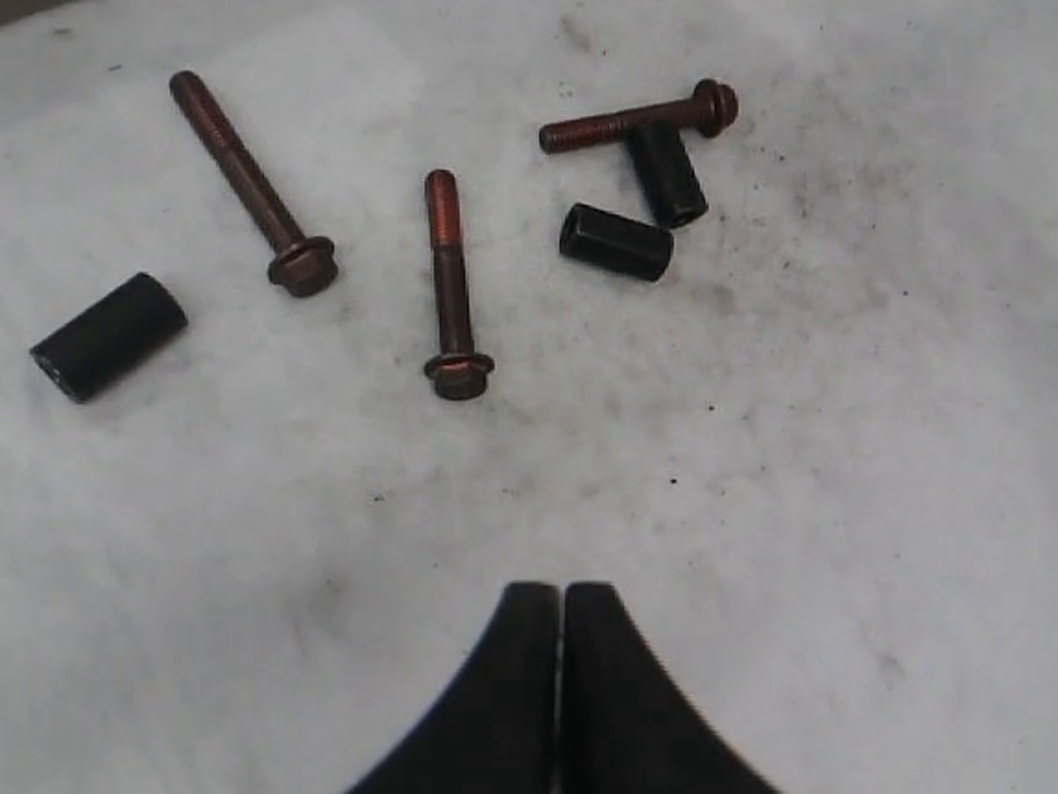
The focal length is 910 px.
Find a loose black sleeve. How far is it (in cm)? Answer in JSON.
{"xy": [109, 333], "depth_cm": 22.9}
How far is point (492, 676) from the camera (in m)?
0.090
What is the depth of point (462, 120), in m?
0.300
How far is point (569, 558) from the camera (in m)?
0.269
